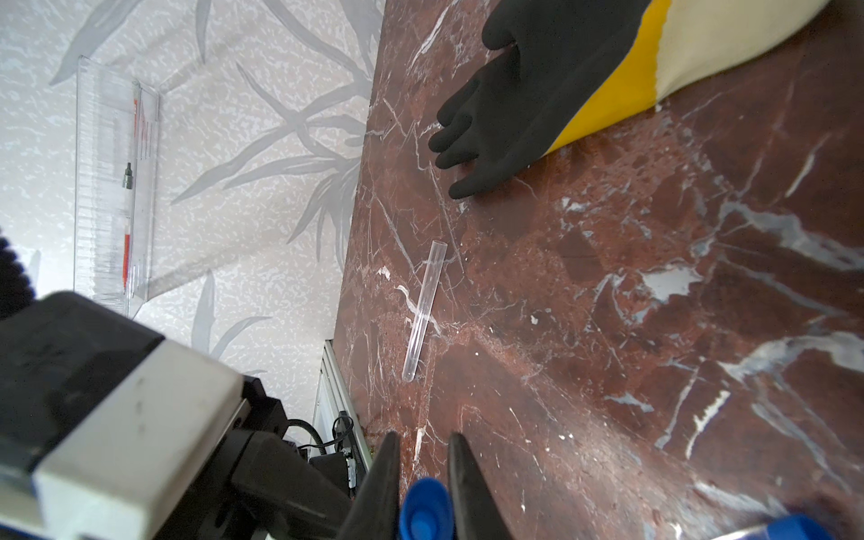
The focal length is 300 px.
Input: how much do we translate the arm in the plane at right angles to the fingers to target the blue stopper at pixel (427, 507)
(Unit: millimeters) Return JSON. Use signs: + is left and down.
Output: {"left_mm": -1, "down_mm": 0}
